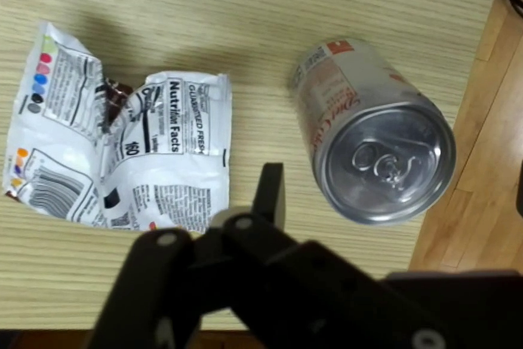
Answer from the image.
Turned upside down by a half turn, would the image show the flatter white snack packet at (128, 174) in its right half?
Yes.

Which of the silver can at (378, 135) or the flatter white snack packet at (128, 174) would a right-to-left scan of the image pass over second?
The flatter white snack packet.

Taking x to grow rightward, would the offset dx = x_centre - x_object for the silver can at (378, 135) be negative or positive?
Negative.

